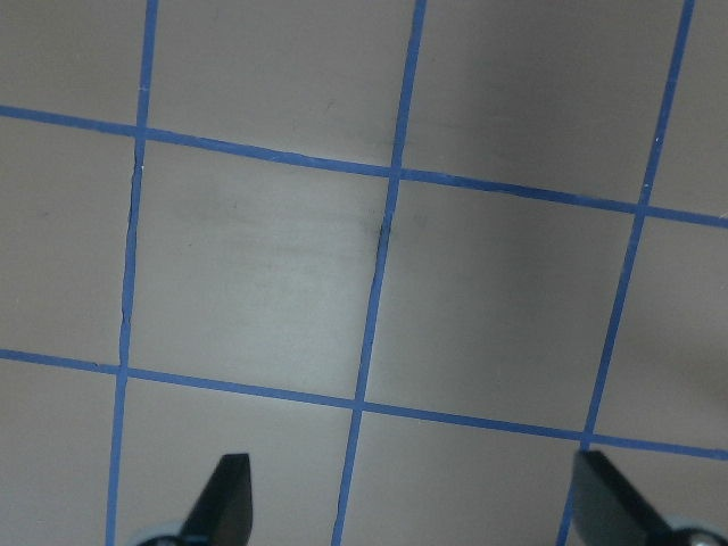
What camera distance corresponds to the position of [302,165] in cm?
49.9

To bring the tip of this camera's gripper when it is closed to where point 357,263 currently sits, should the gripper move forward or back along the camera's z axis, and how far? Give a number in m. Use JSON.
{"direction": "forward", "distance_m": 0.355}

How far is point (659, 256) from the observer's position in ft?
1.694

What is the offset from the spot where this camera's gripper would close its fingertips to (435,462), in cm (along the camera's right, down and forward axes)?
(5.7, 14.2, 39.2)

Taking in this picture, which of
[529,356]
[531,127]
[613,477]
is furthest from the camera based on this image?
[529,356]

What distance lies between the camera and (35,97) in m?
0.486

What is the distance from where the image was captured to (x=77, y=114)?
1.605ft

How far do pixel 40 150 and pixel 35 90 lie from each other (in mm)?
55

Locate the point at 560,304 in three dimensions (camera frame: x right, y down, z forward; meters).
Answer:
(0.190, 0.032, 0.524)

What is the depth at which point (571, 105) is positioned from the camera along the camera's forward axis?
0.491m

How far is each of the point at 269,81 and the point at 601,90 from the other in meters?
0.308

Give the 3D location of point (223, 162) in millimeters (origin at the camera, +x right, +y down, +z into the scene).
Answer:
(-138, -104, 498)

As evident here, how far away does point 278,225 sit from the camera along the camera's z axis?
1.668ft

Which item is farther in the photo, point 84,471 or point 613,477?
point 84,471

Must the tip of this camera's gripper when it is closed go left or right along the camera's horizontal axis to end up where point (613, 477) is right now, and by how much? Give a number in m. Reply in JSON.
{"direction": "right", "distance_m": 0.048}

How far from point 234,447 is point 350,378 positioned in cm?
14.3

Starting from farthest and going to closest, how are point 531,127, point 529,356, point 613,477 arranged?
point 529,356
point 531,127
point 613,477

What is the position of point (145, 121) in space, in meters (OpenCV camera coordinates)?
(-0.209, -0.141, 0.491)

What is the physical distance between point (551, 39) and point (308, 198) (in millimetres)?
267

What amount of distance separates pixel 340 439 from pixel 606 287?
1.018ft

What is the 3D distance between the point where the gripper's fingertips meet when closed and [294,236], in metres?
0.372

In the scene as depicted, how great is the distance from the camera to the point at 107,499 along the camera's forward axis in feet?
1.831

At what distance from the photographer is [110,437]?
1.790ft

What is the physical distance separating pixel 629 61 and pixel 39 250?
1.930 feet

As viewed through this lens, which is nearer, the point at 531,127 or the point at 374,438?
the point at 531,127

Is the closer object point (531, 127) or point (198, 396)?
point (531, 127)

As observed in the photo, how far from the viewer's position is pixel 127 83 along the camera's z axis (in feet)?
1.590
